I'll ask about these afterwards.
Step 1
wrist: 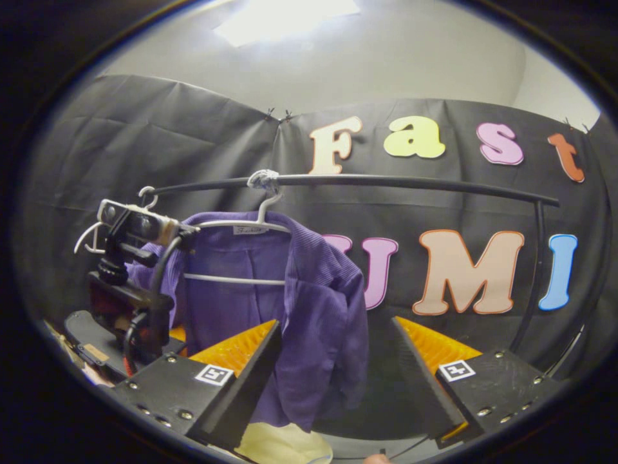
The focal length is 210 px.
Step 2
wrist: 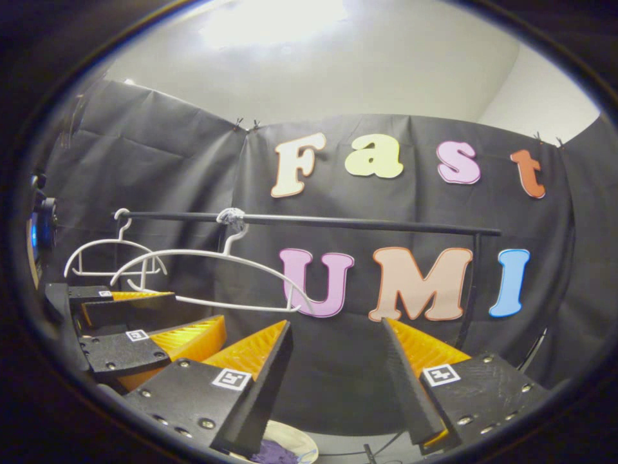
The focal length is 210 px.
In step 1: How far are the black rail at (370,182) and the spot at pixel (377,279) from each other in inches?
around 17.8 in
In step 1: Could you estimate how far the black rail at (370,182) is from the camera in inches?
around 10.5 in
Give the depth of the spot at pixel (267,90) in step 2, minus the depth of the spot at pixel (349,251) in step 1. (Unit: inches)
20.4 in
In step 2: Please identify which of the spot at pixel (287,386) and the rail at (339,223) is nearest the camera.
the rail at (339,223)
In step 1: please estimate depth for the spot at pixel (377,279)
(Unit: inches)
around 24.4 in
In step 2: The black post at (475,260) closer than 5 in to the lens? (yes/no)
no
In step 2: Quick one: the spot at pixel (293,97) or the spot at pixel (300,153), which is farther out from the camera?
the spot at pixel (293,97)
